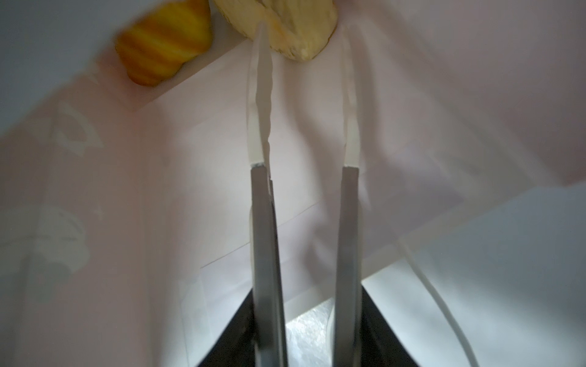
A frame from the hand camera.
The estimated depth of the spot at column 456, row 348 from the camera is one hundred thirty-one millimetres.
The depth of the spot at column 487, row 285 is one hundred thirty-one millimetres.
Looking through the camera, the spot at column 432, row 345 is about one hundred thirty-four millimetres away.
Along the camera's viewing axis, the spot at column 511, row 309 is one hundred twenty-six millimetres out.
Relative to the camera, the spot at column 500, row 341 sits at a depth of one hundred twenty-six millimetres.
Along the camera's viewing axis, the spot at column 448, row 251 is one hundred thirty-eight millimetres out.
